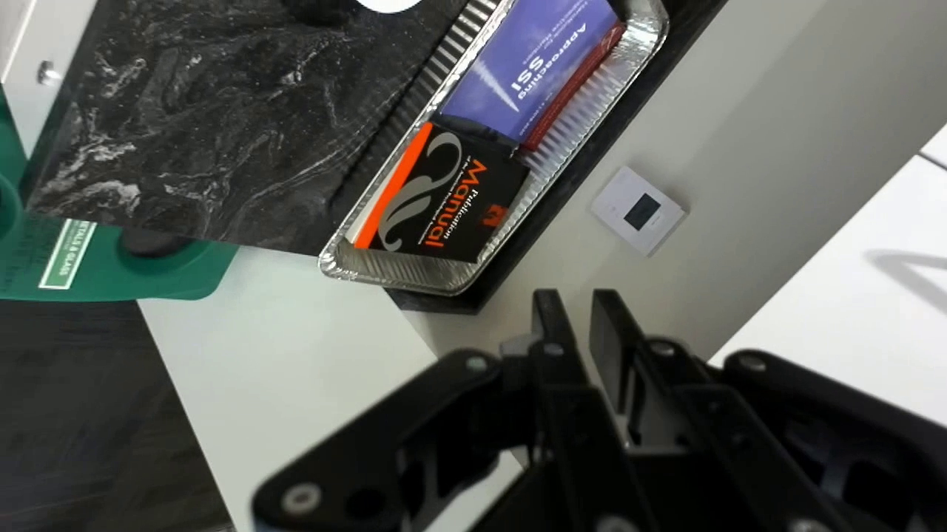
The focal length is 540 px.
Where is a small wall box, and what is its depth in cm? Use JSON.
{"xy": [632, 205], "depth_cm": 79.6}
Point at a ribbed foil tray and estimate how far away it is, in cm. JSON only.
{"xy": [396, 270], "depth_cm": 78.8}
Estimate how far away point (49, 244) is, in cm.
72.8
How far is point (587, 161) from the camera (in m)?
0.866
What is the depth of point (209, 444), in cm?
100.6
